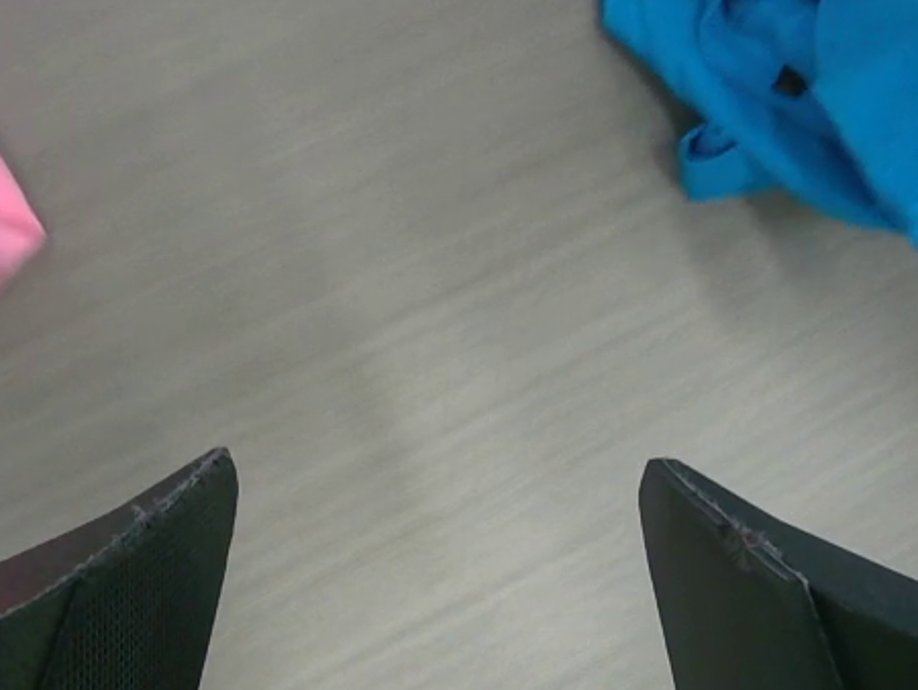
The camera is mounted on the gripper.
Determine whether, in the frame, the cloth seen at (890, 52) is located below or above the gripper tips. above
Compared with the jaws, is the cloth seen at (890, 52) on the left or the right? right
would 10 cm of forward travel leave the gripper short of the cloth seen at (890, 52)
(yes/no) yes
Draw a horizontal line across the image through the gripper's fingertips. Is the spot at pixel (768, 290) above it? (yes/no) yes
